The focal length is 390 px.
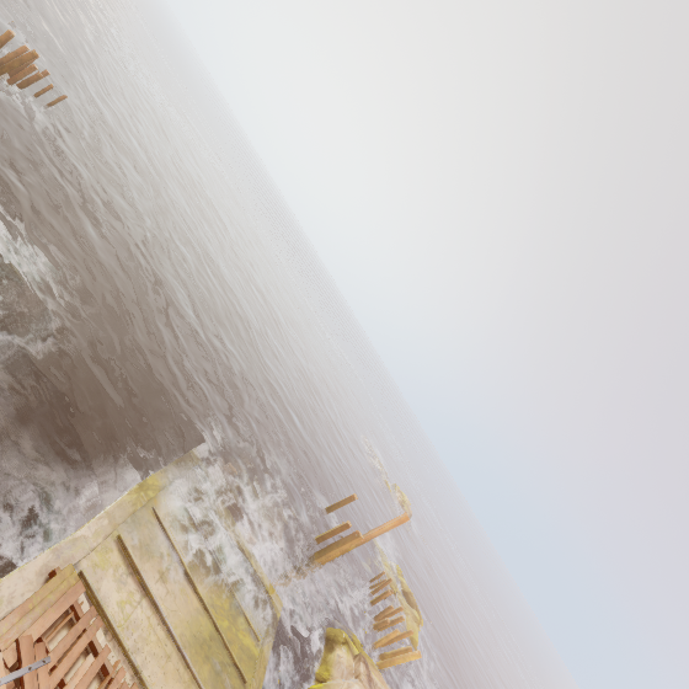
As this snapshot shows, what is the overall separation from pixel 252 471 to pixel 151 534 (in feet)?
31.7

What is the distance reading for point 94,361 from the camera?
14173 mm

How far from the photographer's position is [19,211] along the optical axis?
14.6 meters

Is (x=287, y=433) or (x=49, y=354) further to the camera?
(x=287, y=433)

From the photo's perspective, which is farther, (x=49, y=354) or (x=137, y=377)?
(x=137, y=377)

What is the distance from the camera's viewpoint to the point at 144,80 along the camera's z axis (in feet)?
182

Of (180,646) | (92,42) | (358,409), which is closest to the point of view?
(180,646)

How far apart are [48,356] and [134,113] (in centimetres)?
3881

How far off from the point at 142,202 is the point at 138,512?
24.0 m

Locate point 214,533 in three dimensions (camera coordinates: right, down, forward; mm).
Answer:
(-4704, 6730, 14244)

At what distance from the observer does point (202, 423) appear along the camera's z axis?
19.1 metres

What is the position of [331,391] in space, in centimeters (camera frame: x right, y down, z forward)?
(-214, 688, 5868)

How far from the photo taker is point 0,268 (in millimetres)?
12036

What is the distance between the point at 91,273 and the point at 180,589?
43.7ft

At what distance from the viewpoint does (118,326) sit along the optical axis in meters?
16.8

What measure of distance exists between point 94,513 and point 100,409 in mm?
4096

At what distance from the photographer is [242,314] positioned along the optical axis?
120ft

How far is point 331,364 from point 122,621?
218 ft

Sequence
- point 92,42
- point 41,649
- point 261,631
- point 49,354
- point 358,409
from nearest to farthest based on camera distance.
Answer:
point 41,649
point 49,354
point 261,631
point 92,42
point 358,409

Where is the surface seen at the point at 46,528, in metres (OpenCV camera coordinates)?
(-6.99, 4.27, 9.11)

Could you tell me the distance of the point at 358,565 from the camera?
95.5ft

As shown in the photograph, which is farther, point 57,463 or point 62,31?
point 62,31

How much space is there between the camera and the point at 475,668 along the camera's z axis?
47.0 meters
